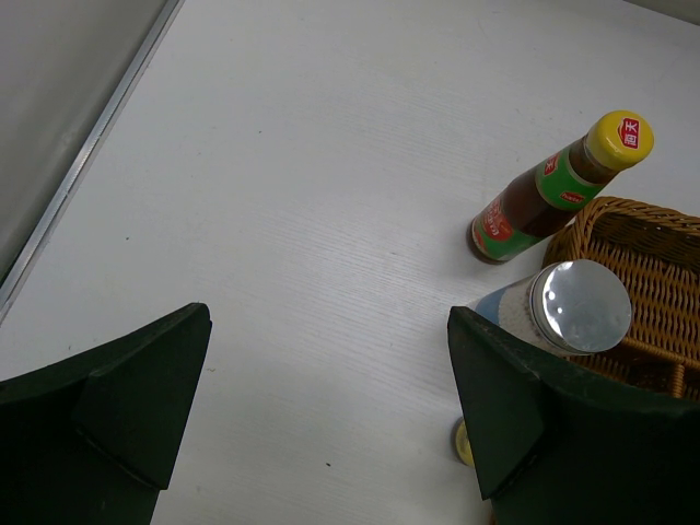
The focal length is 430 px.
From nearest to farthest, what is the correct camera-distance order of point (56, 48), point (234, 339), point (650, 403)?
point (650, 403)
point (234, 339)
point (56, 48)

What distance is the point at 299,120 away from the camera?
44.1 cm

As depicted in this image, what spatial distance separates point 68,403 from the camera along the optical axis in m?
0.075

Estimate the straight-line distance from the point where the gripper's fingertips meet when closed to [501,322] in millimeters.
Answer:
197

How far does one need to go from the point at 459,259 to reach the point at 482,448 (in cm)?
31.5

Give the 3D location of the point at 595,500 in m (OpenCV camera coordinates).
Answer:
(0.040, 0.036, 0.066)

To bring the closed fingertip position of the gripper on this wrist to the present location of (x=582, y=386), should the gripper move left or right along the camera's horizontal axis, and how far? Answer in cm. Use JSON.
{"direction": "right", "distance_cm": 4.9}

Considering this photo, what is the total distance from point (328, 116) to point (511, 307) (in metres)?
0.272

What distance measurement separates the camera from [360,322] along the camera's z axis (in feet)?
1.287

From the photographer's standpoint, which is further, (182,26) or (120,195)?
(182,26)

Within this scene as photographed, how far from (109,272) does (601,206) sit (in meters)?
0.442

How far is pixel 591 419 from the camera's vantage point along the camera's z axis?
64 millimetres

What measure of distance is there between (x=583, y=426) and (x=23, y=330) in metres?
0.442

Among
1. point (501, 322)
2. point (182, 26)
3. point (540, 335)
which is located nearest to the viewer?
point (540, 335)

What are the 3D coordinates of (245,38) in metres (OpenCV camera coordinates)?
(-0.105, -0.248, 0.463)

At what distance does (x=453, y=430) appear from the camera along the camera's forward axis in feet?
1.225

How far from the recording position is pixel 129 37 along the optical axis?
47.5 cm

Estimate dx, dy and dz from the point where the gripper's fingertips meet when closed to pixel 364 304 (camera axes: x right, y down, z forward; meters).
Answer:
(0.026, 0.018, 0.247)

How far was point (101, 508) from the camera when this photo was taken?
8.6cm

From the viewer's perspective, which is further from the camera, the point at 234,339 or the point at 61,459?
the point at 234,339

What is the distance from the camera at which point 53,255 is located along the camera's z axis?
1.282 ft

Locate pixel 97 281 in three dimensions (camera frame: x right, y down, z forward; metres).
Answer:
(-0.222, 0.014, 0.387)

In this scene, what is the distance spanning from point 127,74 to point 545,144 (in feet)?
1.494

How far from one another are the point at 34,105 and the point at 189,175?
156 mm

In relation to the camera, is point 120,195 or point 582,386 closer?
point 582,386

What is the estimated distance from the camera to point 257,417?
1.200 ft

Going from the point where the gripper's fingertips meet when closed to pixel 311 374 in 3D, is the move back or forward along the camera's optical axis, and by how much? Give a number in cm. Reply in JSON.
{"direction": "forward", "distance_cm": 22.8}
